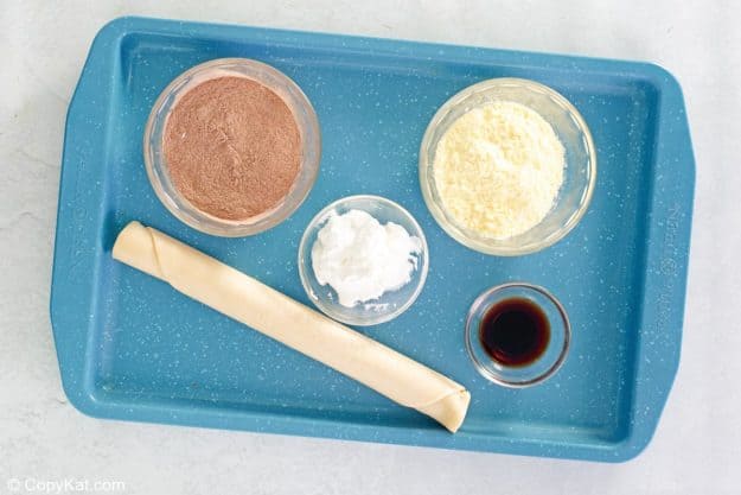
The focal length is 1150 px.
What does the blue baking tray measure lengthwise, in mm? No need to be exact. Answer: close to 429 mm
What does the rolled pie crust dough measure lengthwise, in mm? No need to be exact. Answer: close to 260 mm
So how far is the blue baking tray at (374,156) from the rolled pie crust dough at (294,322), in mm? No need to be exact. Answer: 126 mm or so.
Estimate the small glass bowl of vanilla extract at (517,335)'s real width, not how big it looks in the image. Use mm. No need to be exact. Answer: 72 mm wide.
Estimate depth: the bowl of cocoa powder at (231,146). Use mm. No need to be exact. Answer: Depth: 748 mm.
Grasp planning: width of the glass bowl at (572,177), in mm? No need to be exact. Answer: Something like 118 mm.
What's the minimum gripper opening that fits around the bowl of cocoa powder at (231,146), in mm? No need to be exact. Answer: I'd estimate 117 mm.
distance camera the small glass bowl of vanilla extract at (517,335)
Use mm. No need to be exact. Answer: Close to 790 mm.
